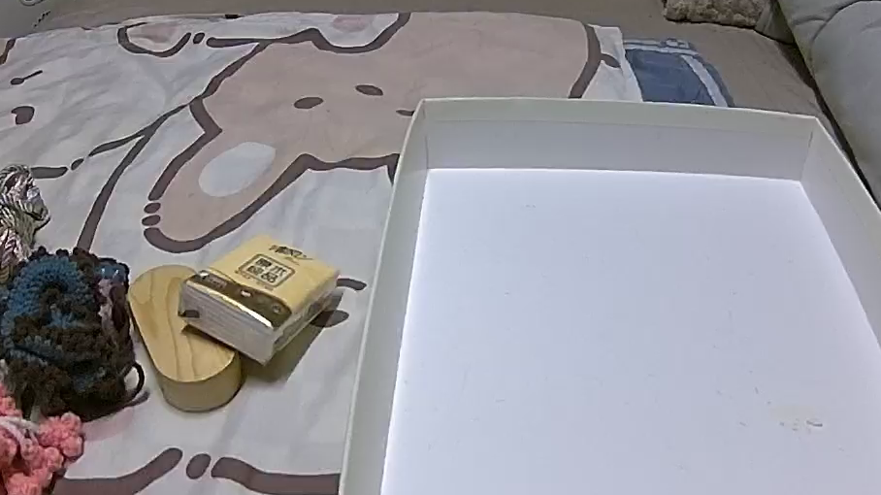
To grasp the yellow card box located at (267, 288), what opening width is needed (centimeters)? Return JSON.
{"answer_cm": 5.6}

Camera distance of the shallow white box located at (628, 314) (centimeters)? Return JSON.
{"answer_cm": 36.1}

